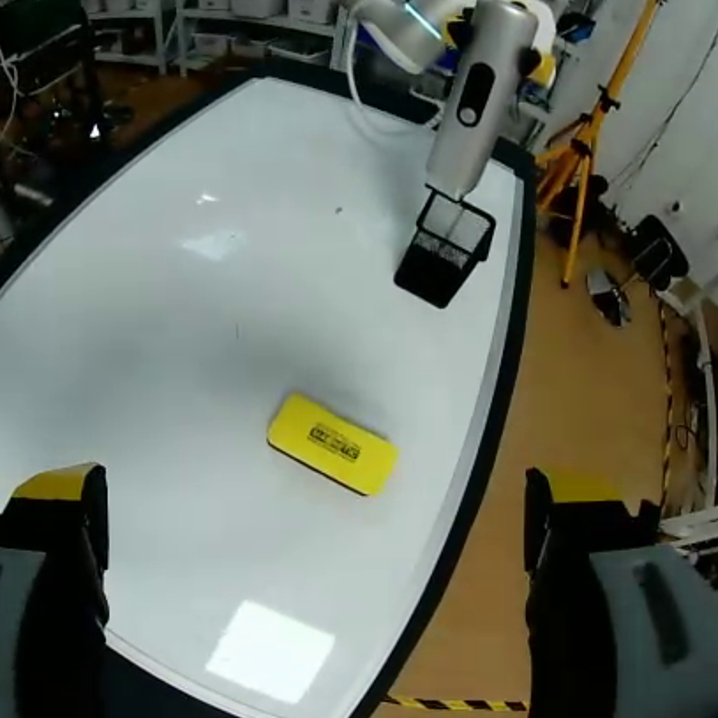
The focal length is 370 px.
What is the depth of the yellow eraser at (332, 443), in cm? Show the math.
Physical size ≈ 5.0 cm
Edges: (317, 472), (345, 420)
Size in the image = √((345 - 317)² + (472 - 420)²) = 59 px
Distance = focal length · physical size / size in the image = 370 · 5.0 / 59 = 31.4 cm
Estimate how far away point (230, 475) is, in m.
0.299
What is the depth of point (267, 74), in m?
0.694
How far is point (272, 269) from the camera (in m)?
0.420
